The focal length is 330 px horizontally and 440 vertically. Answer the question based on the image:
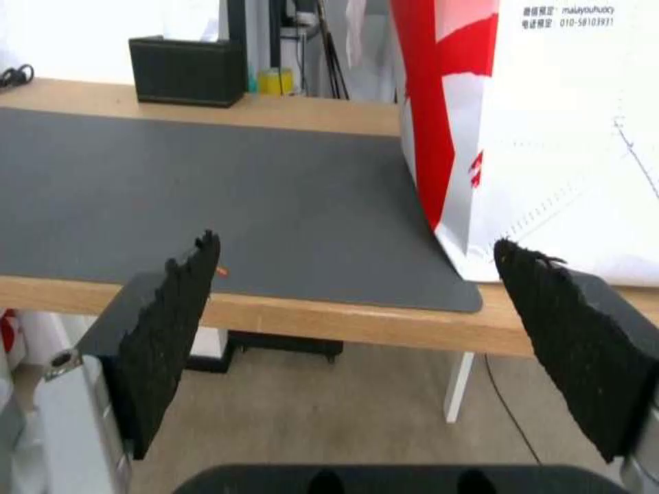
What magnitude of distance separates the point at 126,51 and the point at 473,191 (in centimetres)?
91.8

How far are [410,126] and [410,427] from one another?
119.0cm

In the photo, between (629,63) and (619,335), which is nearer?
(619,335)

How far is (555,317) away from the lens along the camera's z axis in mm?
98

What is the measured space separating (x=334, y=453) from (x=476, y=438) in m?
0.59

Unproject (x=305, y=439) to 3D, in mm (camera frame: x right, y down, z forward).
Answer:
(-91, 536, 1260)

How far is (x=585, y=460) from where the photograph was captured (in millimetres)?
1287

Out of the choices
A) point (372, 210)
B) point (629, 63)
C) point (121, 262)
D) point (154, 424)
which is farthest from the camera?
point (372, 210)

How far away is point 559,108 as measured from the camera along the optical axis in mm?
255

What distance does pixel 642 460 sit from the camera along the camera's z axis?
7.6cm

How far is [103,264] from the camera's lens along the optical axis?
12.11 inches

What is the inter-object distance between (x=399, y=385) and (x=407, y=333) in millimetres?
1278

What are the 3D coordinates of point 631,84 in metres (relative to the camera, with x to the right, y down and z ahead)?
(0.224, -0.093, 0.244)

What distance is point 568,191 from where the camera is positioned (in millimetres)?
278

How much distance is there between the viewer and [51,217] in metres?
0.35

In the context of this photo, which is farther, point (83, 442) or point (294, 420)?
point (294, 420)

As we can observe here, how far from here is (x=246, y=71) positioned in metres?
0.82

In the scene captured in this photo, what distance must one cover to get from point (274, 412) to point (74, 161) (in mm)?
1046

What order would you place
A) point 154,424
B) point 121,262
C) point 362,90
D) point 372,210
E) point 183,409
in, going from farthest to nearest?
point 362,90 > point 183,409 > point 372,210 > point 121,262 > point 154,424

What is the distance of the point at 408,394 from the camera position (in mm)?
1459

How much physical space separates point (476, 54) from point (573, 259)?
16.8 centimetres

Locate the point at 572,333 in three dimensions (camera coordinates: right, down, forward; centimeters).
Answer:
(6.7, 1.7, 9.2)

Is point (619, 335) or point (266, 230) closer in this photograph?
point (619, 335)
